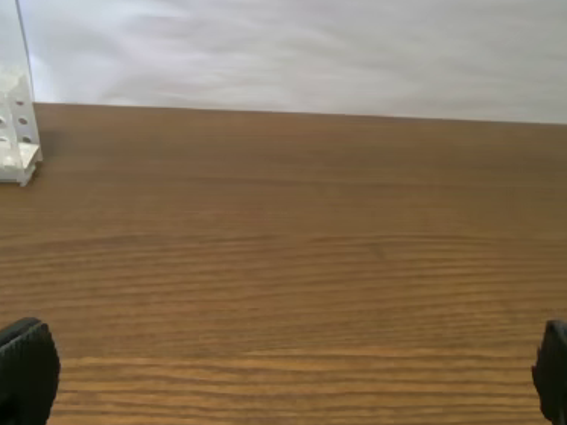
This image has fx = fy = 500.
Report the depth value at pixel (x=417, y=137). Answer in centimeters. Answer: 61.1 cm.
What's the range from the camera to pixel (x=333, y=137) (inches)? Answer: 23.2 in.
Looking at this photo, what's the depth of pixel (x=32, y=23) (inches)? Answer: 21.6 in.
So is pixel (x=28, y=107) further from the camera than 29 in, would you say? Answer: No.
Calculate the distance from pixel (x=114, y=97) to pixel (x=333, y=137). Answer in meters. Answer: 0.268 m.
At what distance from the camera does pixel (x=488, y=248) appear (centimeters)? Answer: 43.3 cm.
